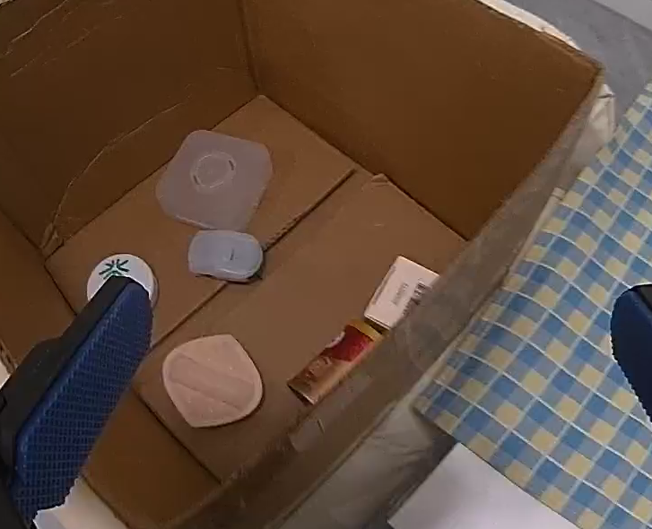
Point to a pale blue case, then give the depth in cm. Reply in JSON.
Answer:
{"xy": [225, 254], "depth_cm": 42.1}

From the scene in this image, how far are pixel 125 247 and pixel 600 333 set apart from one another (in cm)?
37.3

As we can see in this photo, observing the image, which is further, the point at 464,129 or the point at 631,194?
the point at 631,194

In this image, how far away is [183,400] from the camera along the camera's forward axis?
1.210 ft

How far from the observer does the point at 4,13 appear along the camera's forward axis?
0.911 ft

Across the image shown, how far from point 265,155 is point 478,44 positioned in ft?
0.726

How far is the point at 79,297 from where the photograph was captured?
424 mm

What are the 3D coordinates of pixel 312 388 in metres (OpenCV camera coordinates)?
(-0.009, 0.078, 0.339)

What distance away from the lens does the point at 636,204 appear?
0.388m

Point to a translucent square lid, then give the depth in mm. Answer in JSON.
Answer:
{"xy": [214, 176], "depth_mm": 442}

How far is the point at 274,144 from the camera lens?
487 millimetres

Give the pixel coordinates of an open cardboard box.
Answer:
(519, 180)

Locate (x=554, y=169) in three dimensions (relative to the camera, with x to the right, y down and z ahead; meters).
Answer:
(0.106, -0.041, 0.240)

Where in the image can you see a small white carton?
(403, 292)

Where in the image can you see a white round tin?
(120, 267)

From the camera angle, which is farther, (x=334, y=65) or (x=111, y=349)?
(x=334, y=65)

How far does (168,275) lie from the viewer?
1.417 ft

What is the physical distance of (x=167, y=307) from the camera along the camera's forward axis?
419 millimetres

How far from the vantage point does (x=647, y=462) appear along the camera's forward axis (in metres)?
0.307

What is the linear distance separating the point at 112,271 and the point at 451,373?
263mm

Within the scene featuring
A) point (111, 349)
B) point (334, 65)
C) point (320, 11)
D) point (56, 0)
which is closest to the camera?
point (111, 349)

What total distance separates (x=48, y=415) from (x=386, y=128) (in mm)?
359
